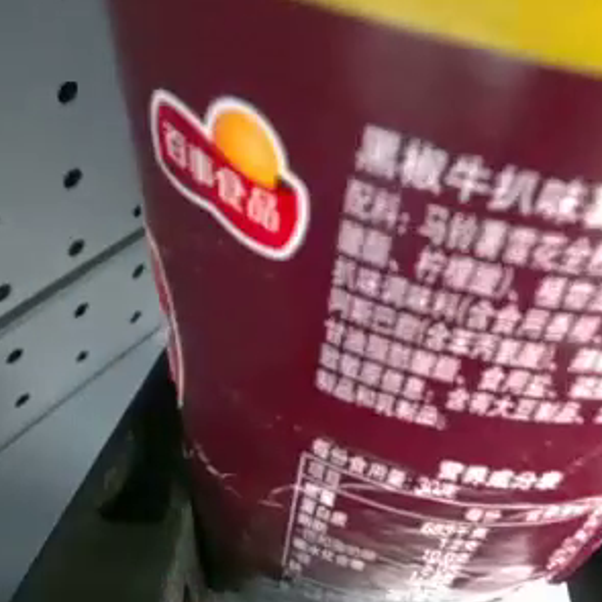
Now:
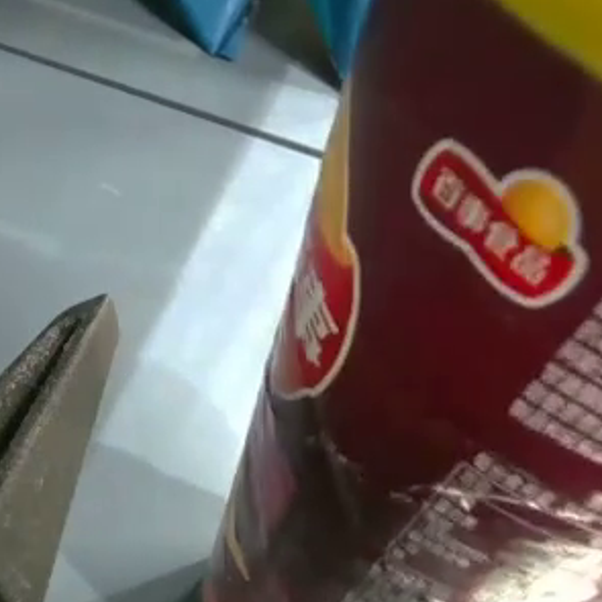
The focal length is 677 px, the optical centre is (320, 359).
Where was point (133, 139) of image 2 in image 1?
hidden
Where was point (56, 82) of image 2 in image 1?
hidden
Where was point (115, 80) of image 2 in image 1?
hidden
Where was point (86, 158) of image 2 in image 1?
hidden
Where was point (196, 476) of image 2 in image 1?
out of view
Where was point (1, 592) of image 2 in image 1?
on the gripper
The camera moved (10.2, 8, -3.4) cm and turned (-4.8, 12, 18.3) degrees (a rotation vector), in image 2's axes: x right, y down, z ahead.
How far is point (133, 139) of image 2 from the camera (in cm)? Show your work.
Same point in image 1: hidden, so can't triangulate
Depth by eye ≈ 27.7 cm
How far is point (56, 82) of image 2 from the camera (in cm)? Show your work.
Same point in image 1: hidden, so can't triangulate
Depth by eye ≈ 28.4 cm
